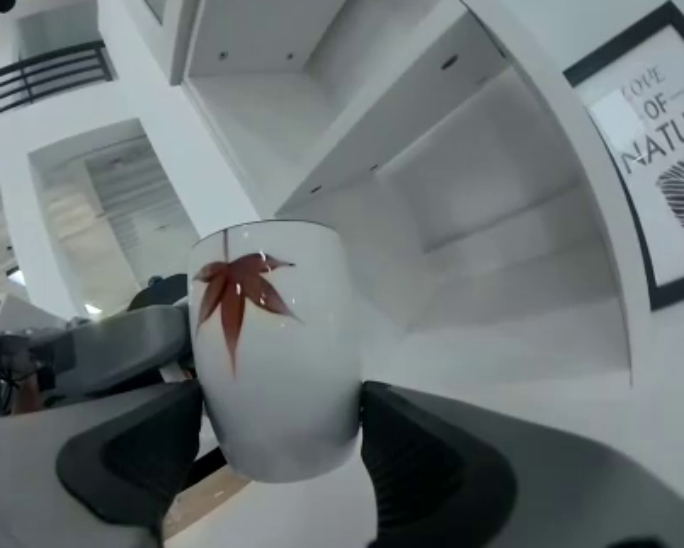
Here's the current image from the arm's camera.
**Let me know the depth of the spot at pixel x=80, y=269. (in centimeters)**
About 220.8cm.

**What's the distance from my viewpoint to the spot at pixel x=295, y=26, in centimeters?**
About 28.2cm.

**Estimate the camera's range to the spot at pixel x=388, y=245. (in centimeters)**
About 40.0cm.

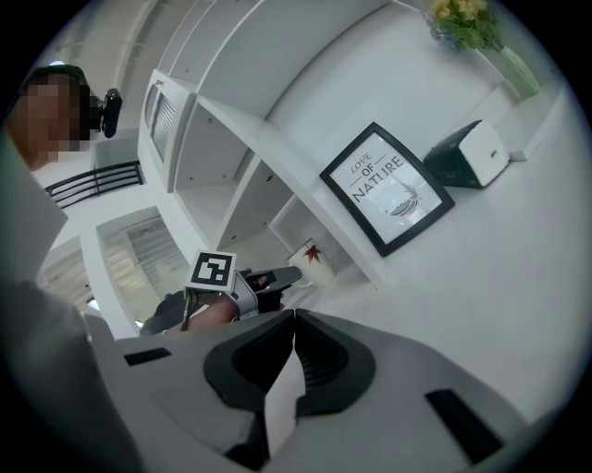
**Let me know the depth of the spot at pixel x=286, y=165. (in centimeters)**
About 18.1cm.

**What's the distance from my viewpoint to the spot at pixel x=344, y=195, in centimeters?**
About 25.2cm.

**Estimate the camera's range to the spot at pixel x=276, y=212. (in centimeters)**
About 45.2cm.

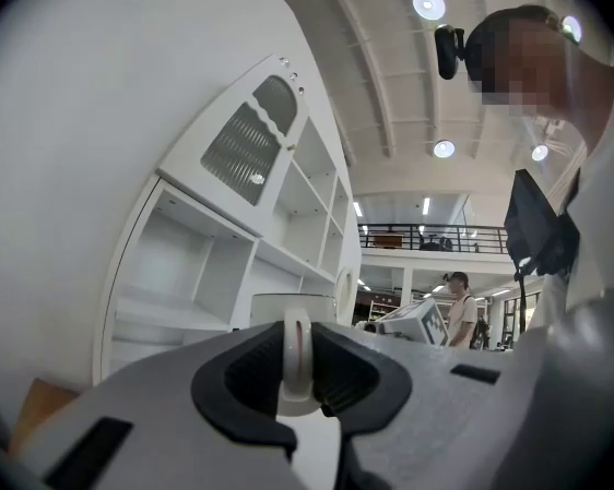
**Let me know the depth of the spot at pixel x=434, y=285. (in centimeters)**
About 530.8cm.

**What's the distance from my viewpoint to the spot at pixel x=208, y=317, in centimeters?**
About 37.1cm.

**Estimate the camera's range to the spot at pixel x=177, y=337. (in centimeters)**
About 43.1cm.

